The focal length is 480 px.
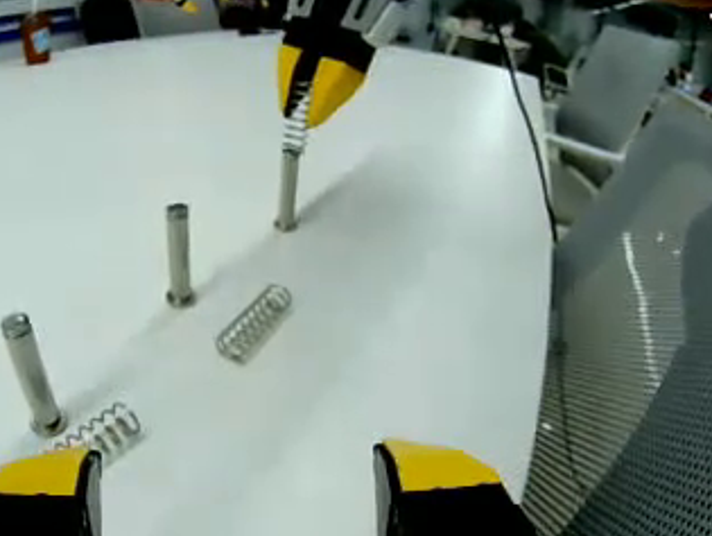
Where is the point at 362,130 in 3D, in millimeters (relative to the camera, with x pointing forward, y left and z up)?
(586, -13, 171)

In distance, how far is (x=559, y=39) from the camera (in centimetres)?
401.3

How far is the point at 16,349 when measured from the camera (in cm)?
13.4

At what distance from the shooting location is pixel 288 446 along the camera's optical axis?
0.191m

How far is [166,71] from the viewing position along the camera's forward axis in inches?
31.64

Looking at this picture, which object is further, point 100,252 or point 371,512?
point 100,252

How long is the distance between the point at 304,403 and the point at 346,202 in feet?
0.721

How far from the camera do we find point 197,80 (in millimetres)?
740

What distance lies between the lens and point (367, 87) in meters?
0.837

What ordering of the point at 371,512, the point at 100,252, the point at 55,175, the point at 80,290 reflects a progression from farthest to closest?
1. the point at 55,175
2. the point at 100,252
3. the point at 80,290
4. the point at 371,512

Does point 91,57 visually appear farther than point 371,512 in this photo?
Yes

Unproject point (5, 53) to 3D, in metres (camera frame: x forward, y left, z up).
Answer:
(1.740, 1.700, 1.086)

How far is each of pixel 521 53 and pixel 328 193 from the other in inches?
177.74

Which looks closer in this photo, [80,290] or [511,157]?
[80,290]

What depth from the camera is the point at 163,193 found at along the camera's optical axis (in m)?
0.361

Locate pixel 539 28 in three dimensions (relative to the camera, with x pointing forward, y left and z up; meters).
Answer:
(4.039, -1.931, 2.208)

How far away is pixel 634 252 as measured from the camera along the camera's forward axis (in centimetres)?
31.5

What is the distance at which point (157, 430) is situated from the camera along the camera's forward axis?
181 millimetres

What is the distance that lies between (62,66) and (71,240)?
0.774m

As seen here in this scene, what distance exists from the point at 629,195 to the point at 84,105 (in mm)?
660

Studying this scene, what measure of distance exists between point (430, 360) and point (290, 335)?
0.251ft

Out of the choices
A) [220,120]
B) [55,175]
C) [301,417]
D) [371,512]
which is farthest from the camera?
[220,120]

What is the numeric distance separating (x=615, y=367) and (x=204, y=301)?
25.3cm
